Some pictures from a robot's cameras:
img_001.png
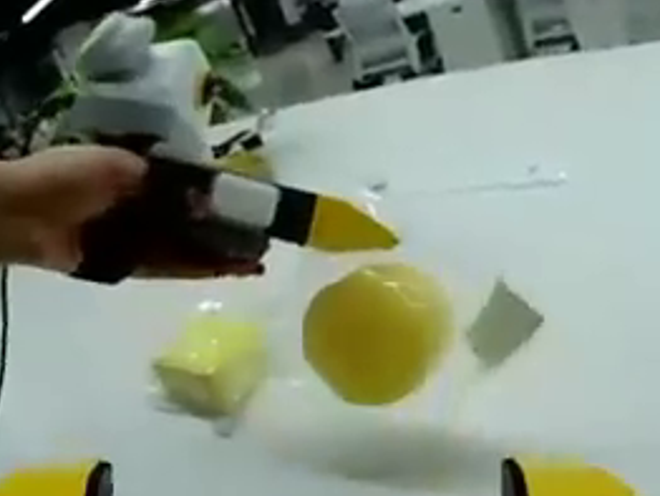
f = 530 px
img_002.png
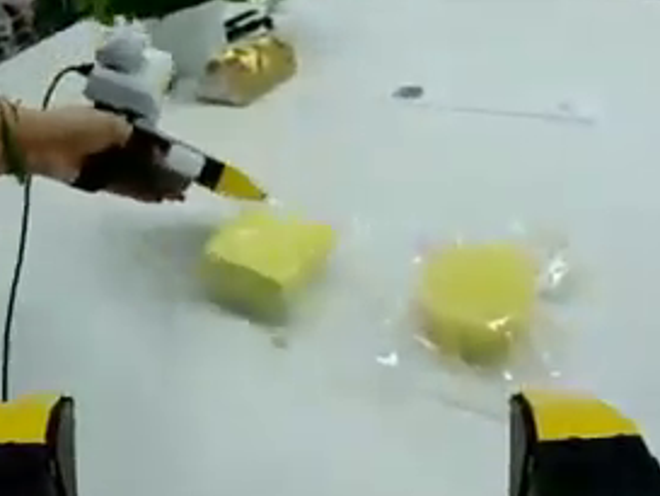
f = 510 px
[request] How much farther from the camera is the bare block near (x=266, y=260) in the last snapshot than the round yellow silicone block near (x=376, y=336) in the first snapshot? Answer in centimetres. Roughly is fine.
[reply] 11
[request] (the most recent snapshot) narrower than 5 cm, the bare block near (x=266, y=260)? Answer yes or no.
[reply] no
